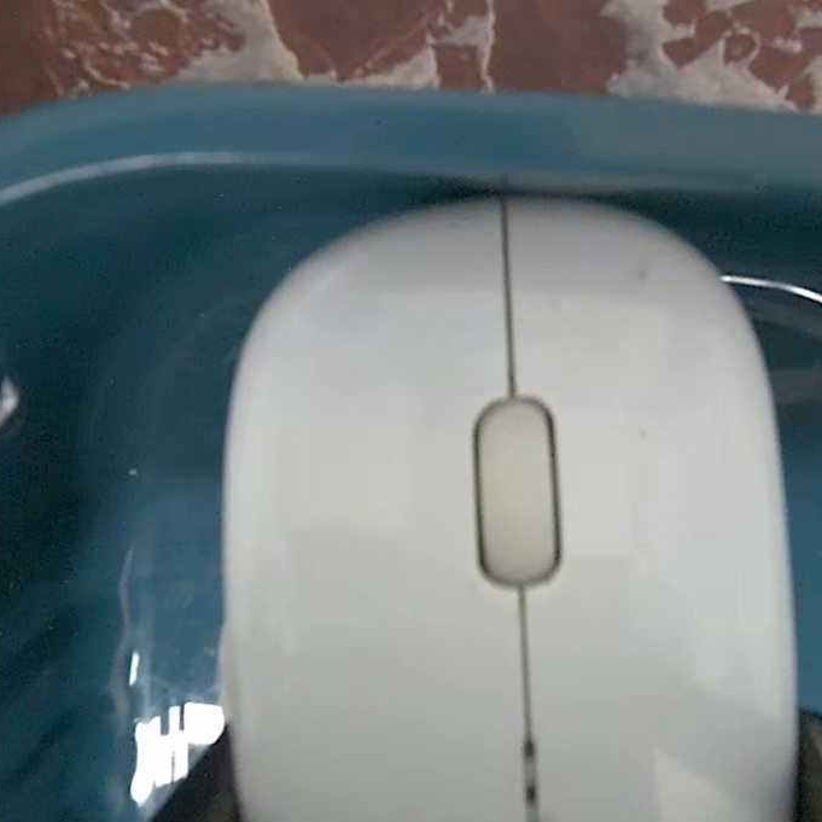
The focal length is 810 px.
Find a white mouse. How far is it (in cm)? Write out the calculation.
Position in the image: (506, 643)
Edges: (226, 611), (791, 611)
Span in pixels = 791 - 226 = 565 px
Physical span ≈ 5.5 cm
Depth = focal length · physical span / span in pixels = 810 · 5.5 / 565 = 7.9 cm
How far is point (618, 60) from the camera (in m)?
0.13
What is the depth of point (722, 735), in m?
0.08
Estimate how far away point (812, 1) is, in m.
0.13
